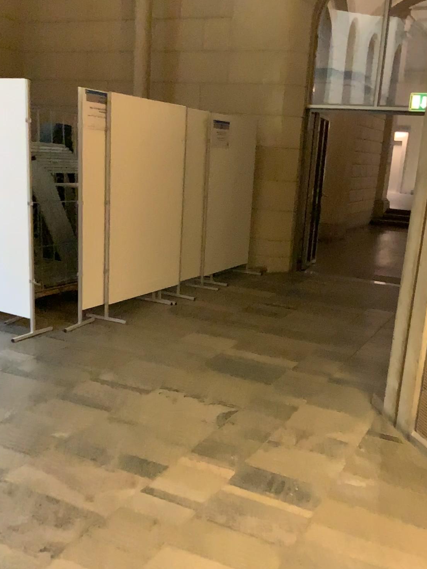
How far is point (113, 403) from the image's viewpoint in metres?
3.72

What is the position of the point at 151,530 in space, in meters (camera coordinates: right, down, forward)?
(-0.25, 1.00, 2.49)

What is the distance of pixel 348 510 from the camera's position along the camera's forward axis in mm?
2709

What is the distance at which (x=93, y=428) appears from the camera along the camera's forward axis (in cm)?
336

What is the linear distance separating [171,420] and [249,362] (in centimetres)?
120

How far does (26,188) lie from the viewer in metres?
4.75

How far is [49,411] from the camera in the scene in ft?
11.6

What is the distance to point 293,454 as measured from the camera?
3.19 m

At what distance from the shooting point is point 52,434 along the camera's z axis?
10.7 ft

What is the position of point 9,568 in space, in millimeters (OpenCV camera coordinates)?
(-732, 1017, 2197)

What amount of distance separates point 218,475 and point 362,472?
741mm

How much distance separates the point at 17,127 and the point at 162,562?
3.48m

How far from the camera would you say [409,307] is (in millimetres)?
3506

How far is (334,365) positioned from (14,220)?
2.62 metres

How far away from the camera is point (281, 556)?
7.76 ft

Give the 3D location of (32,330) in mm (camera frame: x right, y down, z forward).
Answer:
(-1440, 368, 4958)
